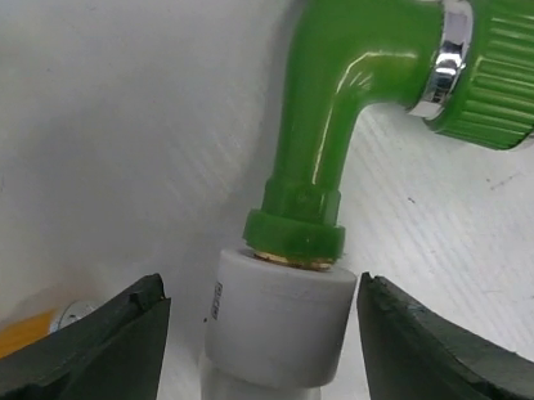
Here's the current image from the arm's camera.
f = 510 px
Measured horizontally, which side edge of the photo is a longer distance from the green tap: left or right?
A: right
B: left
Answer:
B
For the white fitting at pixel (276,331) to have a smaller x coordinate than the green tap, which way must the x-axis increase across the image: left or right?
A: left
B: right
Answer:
B
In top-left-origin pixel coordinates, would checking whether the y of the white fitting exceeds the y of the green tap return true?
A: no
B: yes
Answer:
B
